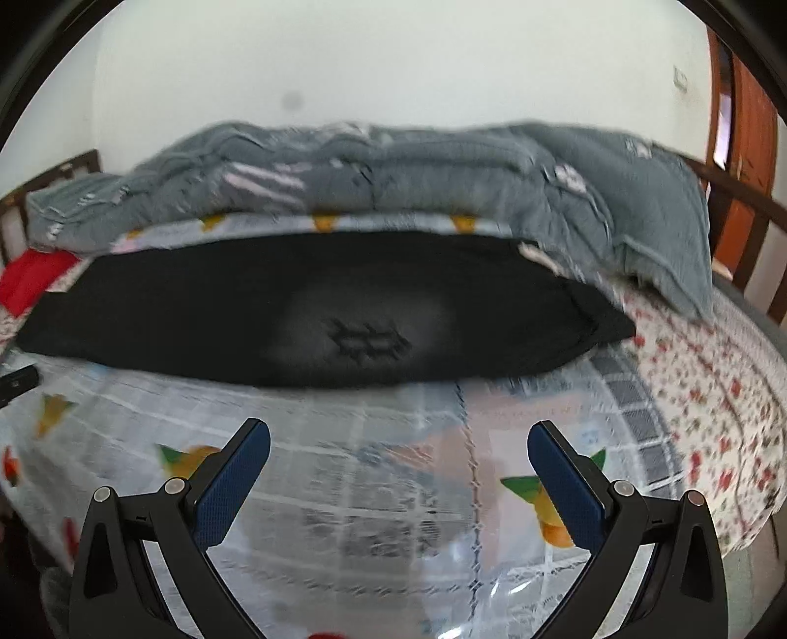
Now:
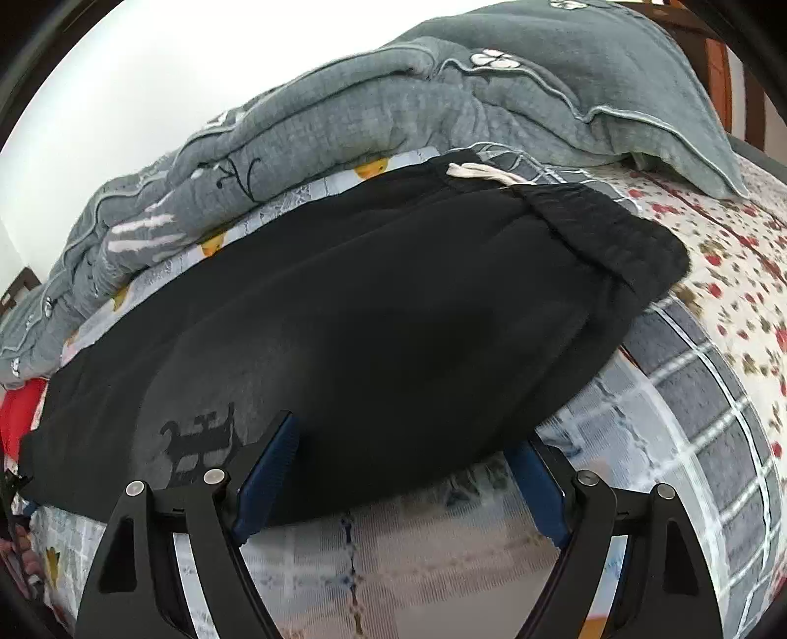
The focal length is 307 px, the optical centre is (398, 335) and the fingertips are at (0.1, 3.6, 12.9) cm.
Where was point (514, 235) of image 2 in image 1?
[554, 295]
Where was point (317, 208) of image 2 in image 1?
[427, 235]
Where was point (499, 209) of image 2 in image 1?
[545, 281]
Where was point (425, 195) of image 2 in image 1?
[500, 258]
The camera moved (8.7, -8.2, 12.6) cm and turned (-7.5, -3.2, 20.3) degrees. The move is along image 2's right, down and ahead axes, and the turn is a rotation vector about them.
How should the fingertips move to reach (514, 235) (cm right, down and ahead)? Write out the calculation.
Match in image 1: (554, 295)
Lens distortion: too large to triangulate
Depth by eye ≈ 13.9 cm
Right of the camera ≈ 5.7 cm
Down from the camera ≈ -5.0 cm
From the fingertips = (right, down, depth) − fingertips = (5.7, -5.0, 13.9) − (0.1, 3.6, 12.9) = (5.6, -8.6, 1.0) cm
Between the fingers? no
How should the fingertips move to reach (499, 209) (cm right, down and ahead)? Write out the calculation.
Match in image 1: (545, 281)
Lens distortion: too large to triangulate
Depth by eye ≈ 15.2 cm
Right of the camera ≈ 5.5 cm
Down from the camera ≈ -7.0 cm
From the fingertips = (right, down, depth) − fingertips = (5.5, -7.0, 15.2) − (0.1, 3.6, 12.9) = (5.4, -10.6, 2.3) cm
Between the fingers? no
